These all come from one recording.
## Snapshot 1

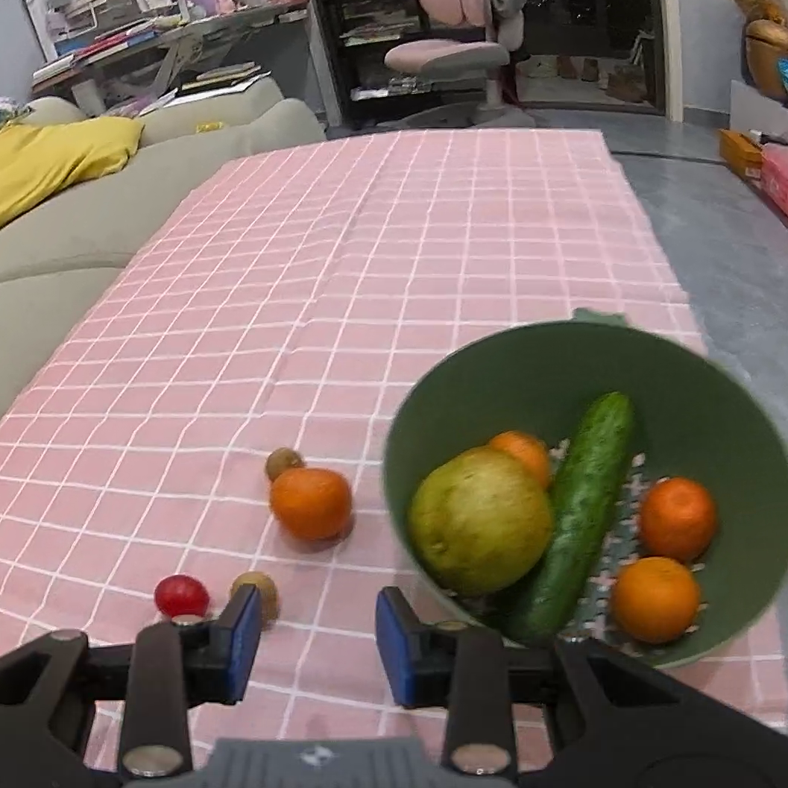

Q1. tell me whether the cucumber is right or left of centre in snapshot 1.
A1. Right.

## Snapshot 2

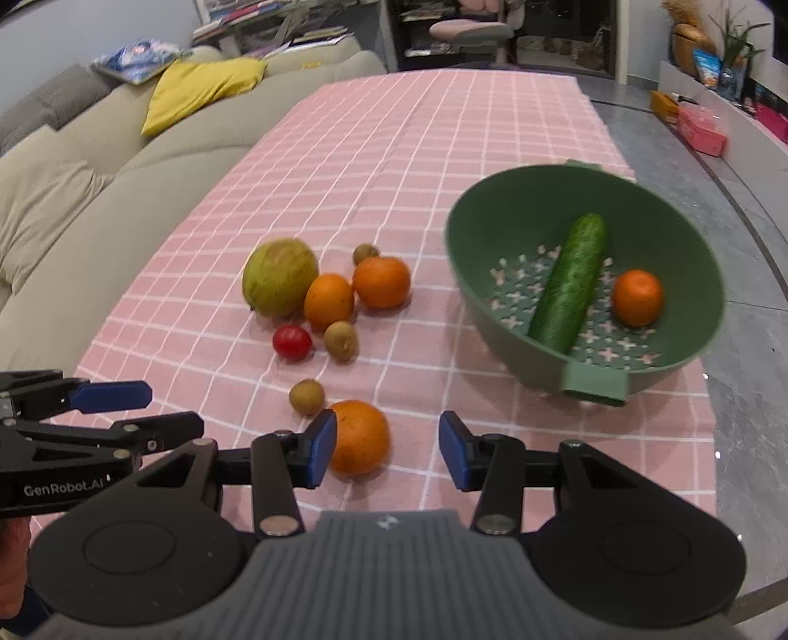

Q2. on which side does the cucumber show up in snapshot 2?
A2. Right.

